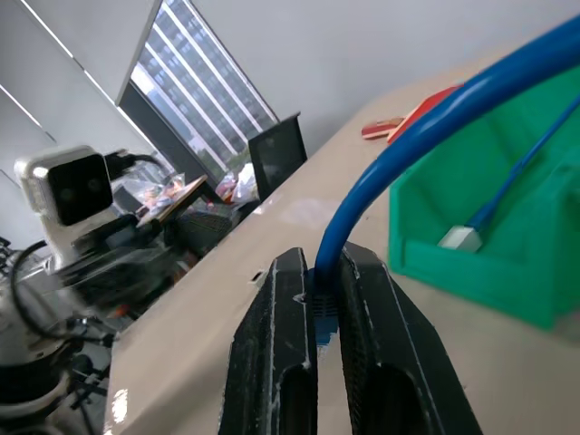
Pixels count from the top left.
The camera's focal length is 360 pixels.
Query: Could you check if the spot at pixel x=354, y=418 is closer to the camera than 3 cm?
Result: no
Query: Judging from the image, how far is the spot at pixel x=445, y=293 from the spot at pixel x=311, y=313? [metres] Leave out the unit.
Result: 0.228
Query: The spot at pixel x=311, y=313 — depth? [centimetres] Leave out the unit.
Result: 6.8
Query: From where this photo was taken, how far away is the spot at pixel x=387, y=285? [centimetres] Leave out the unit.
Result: 7.4
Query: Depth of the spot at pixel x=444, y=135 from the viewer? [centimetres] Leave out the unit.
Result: 6.1
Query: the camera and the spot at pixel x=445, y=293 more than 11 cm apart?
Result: yes
